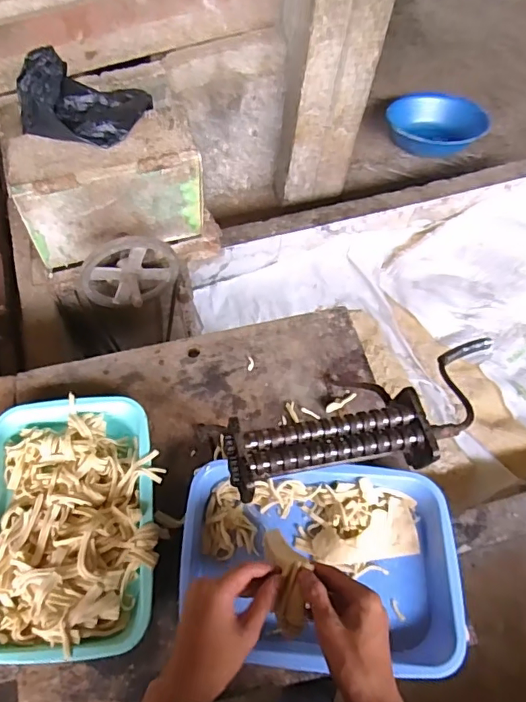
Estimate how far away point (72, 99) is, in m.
0.882
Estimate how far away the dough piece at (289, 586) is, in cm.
52.4
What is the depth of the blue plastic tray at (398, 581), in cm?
61.0
